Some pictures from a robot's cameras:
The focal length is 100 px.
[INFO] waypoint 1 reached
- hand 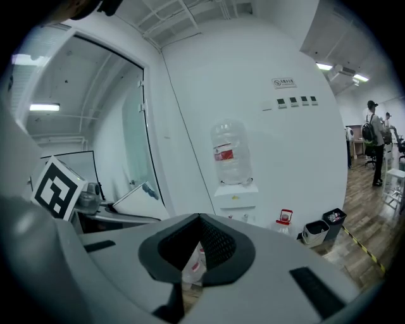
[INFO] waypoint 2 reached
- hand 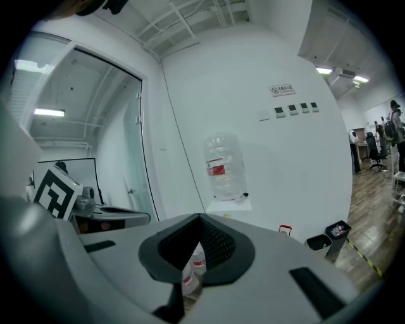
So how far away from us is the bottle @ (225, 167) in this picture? 56.4 cm
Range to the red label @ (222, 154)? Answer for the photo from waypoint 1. 62.1 cm
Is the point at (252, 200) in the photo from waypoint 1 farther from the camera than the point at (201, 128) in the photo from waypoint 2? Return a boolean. false
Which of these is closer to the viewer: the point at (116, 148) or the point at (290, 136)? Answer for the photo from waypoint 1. the point at (290, 136)
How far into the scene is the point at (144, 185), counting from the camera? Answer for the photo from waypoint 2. 82.1 cm
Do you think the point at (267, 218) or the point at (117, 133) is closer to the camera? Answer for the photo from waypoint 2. the point at (267, 218)
